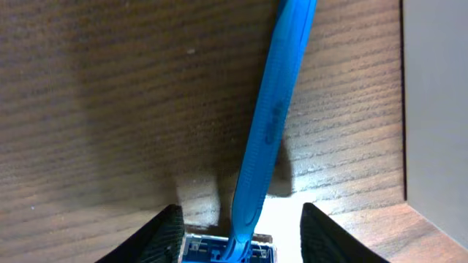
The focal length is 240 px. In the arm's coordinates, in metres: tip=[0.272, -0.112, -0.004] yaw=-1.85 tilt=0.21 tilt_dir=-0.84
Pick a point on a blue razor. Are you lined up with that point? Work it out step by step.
Blue razor: pixel (267, 131)
Going straight down, the gripper lands at: (233, 216)
Offset right in the picture ≈ 0.010 m
Offset up in the picture ≈ 0.037 m
Picture right, in the arm's axes = (cos(yaw), sin(yaw)) = (cos(-1.85), sin(-1.85)) = (-0.276, -0.961)
Picture up, in the arm's axes = (-sin(yaw), cos(yaw)) = (0.961, -0.276)
Move = offset right × picture right + offset up × picture up = 0.010 × (-0.276, -0.961) + 0.037 × (0.961, -0.276) = (0.033, -0.020) m
Target = tip + move = (0.272, -0.112) + (0.033, -0.020) = (0.305, -0.132) m
Distance to move = √(0.033² + (-0.020)²) = 0.039 m
Lined up (within 0.02 m)? 0.039 ≥ 0.02, so no
